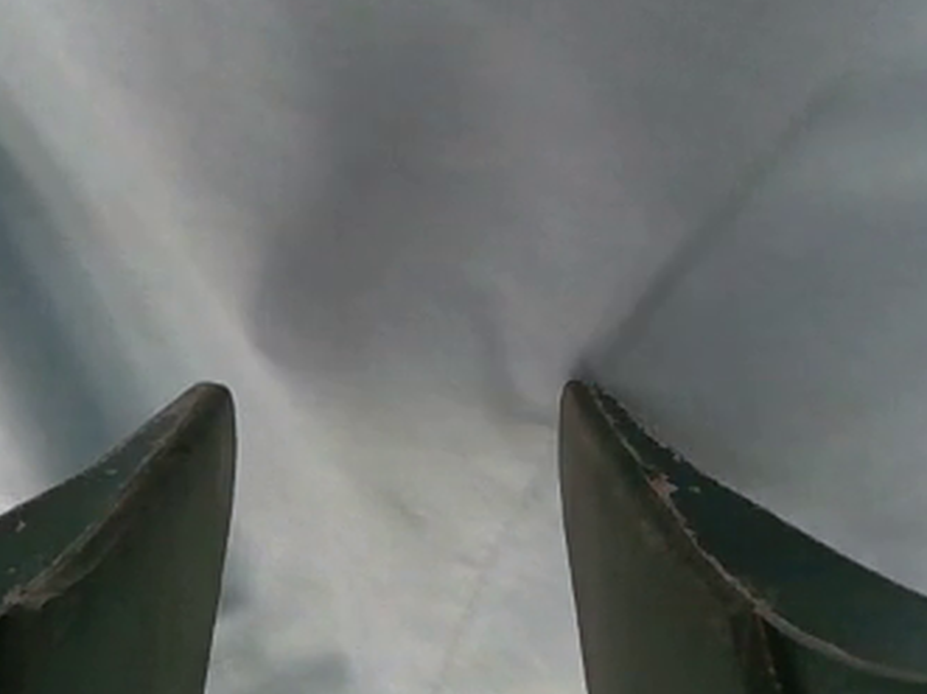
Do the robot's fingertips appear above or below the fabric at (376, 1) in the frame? Below
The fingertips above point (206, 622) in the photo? Yes
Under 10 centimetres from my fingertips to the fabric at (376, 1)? Yes
